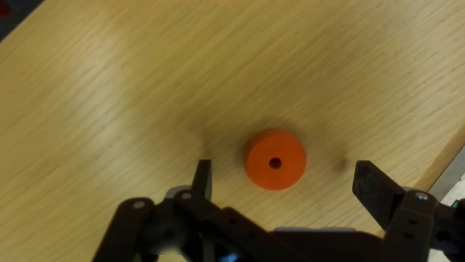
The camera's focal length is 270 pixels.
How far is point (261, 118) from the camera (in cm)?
15.7
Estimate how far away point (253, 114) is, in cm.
15.6
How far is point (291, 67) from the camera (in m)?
0.15
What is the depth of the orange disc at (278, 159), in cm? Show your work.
Real size ≈ 3.6 cm
Edges: (244, 159), (306, 159)
Size in the image = 306 - 244 = 62 px
Depth = focal length × real size / size in the image = 270 × 3.6 / 62 = 15.7 cm
